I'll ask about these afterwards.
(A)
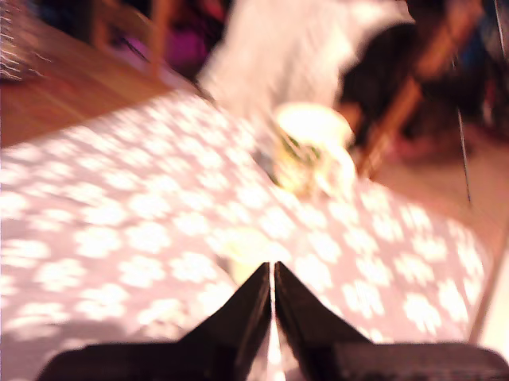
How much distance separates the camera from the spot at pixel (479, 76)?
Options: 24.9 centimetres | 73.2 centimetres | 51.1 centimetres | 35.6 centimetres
35.6 centimetres
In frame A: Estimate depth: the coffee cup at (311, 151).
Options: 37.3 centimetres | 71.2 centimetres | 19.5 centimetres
37.3 centimetres
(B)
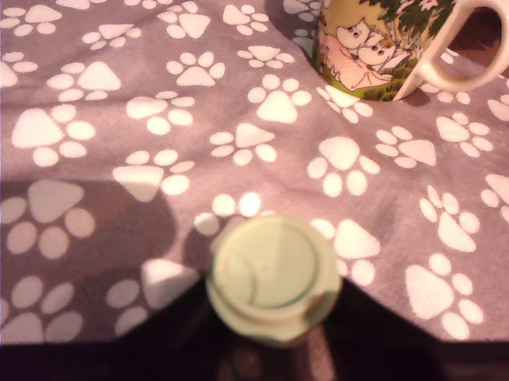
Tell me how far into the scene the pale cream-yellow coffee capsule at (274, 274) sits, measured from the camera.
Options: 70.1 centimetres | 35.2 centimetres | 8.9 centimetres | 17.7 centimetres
8.9 centimetres
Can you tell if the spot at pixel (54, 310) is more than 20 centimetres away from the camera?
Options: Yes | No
No
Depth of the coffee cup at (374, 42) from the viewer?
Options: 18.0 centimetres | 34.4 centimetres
18.0 centimetres
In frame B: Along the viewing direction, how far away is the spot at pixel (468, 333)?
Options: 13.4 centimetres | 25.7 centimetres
13.4 centimetres
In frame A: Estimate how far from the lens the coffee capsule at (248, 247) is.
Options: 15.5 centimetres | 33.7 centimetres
33.7 centimetres
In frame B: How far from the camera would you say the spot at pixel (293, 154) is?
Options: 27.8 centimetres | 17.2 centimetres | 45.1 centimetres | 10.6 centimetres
17.2 centimetres
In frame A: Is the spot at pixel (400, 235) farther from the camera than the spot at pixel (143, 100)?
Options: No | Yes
No
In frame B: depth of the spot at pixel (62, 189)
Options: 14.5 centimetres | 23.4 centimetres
14.5 centimetres
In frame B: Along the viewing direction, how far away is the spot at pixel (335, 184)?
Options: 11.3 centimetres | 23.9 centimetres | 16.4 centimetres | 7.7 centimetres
16.4 centimetres
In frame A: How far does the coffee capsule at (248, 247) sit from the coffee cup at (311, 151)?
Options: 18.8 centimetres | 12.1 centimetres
12.1 centimetres
